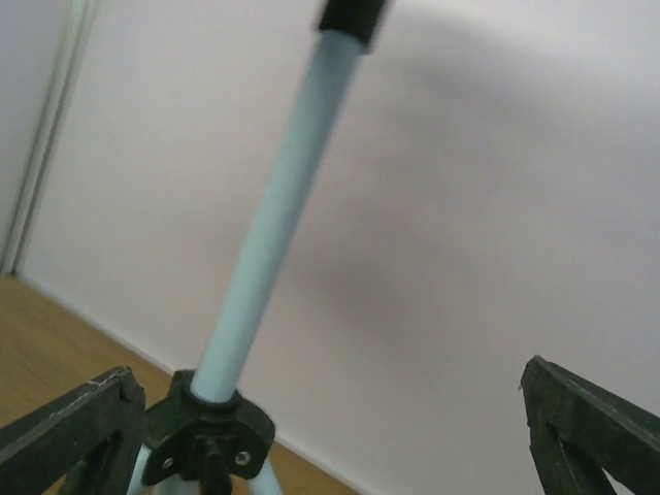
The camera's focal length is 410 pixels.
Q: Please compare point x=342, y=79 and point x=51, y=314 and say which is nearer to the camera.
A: point x=342, y=79
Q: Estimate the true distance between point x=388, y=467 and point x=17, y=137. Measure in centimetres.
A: 80.4
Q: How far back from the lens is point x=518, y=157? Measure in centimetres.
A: 49.4
